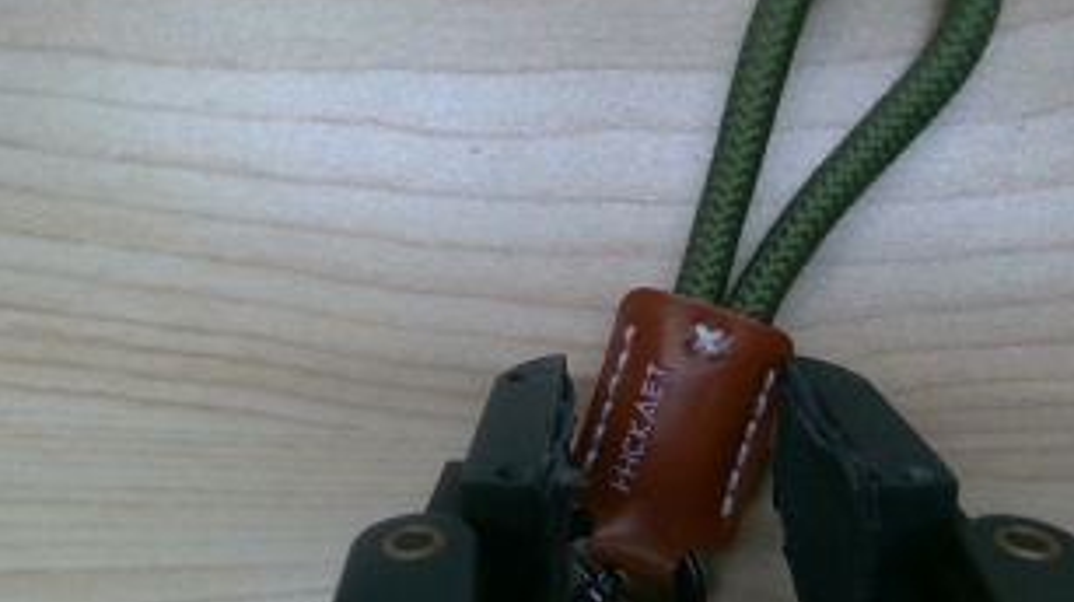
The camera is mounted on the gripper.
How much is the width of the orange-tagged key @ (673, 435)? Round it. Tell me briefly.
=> The orange-tagged key @ (673, 435) is approximately 2 cm in width.
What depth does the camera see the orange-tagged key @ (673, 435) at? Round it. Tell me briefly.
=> From where the picture was taken, the orange-tagged key @ (673, 435) is about 9 cm away.
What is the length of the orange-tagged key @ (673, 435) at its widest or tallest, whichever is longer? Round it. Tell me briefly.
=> The maximum extent of the orange-tagged key @ (673, 435) is roughly 3 cm.
